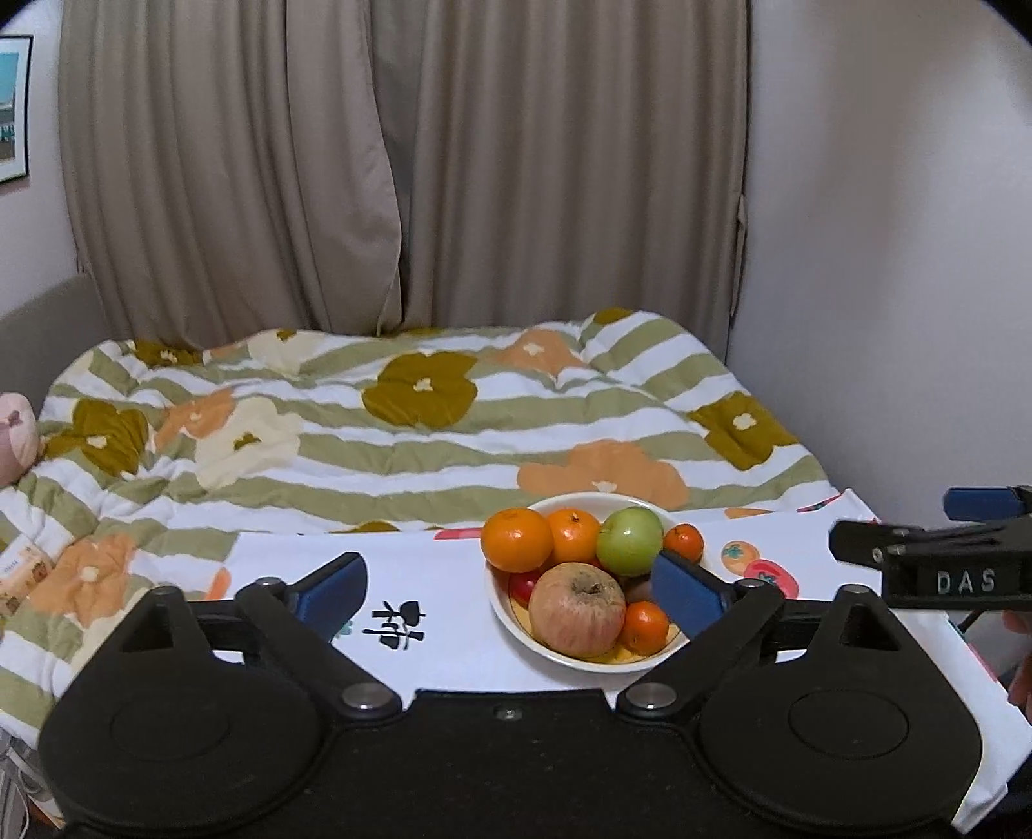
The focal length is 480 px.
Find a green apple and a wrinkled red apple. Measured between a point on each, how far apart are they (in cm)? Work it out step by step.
Green apple: pixel (629, 546), depth ≈ 36.2 cm
Wrinkled red apple: pixel (578, 607), depth ≈ 31.9 cm
Gap in the image plane ≈ 5.7 cm
Depth gap = 36.2 − 31.9 = 4.3 cm
Total distance = √(gap in the image plane² + depth gap²) = √(5.7² + 4.3²) = 7.1 cm
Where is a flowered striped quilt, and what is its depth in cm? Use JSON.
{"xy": [169, 452], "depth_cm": 84.9}
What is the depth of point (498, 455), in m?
0.878
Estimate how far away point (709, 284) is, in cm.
136.5
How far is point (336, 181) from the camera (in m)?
1.024
